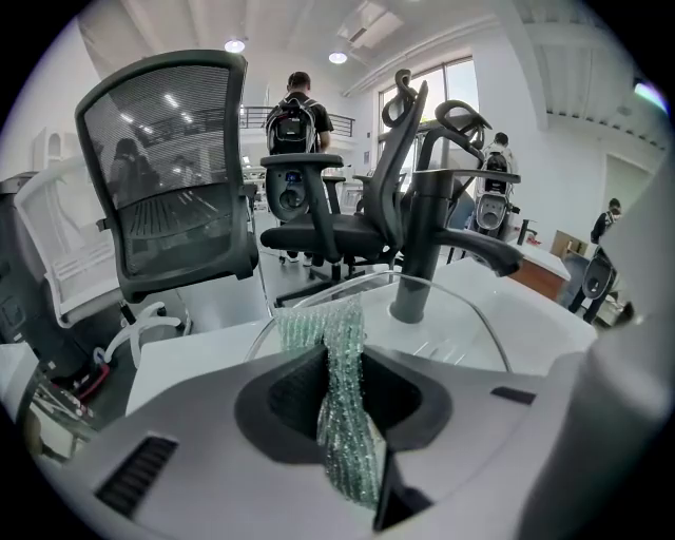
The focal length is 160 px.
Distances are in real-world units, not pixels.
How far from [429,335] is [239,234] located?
49.2cm

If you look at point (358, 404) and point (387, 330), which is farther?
point (387, 330)

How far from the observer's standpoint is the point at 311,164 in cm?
37.5

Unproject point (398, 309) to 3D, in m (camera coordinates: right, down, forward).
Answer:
(0.078, 0.054, 0.196)

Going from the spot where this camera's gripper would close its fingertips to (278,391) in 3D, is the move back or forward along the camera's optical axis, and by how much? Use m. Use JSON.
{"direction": "back", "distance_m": 0.051}

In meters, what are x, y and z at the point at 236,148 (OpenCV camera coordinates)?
(-0.253, -0.300, 0.300)

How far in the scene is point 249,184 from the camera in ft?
1.259

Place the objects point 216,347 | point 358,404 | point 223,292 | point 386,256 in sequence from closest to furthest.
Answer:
point 358,404 < point 216,347 < point 386,256 < point 223,292

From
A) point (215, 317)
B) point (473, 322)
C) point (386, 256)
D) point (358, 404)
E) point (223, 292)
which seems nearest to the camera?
point (358, 404)

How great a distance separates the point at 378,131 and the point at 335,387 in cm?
625.7

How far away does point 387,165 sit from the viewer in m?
0.467

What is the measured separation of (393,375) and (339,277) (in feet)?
2.602

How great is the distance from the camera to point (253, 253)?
46.0cm

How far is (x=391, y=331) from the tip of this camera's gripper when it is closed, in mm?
95

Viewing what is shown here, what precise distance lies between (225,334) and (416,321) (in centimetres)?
23.4

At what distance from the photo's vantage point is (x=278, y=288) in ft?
3.443

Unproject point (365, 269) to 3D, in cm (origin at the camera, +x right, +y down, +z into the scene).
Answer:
(20.9, 0.9, 121.7)

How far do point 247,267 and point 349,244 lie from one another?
0.333m

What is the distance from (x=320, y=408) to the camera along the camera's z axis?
0.301 feet

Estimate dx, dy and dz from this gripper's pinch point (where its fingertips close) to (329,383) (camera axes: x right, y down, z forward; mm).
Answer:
(-14, 25, -16)

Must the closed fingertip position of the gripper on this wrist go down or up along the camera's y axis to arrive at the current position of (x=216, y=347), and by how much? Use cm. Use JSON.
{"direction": "down", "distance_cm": 3.2}

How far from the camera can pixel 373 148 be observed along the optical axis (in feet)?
14.501

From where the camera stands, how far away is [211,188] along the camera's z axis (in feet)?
1.096

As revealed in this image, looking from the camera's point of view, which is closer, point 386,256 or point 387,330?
point 387,330

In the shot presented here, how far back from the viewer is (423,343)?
0.169 metres

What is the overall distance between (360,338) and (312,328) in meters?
0.033

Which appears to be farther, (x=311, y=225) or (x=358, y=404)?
(x=311, y=225)
